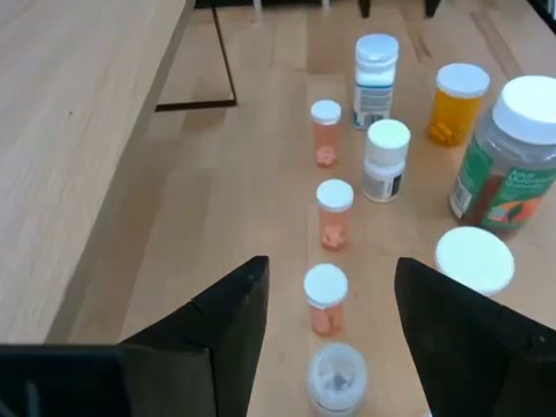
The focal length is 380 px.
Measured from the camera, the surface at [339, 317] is twenty-five centimetres away.
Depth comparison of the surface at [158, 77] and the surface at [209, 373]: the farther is the surface at [158, 77].
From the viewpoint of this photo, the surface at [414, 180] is thirty-six centimetres away.
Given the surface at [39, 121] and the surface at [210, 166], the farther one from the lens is the surface at [210, 166].
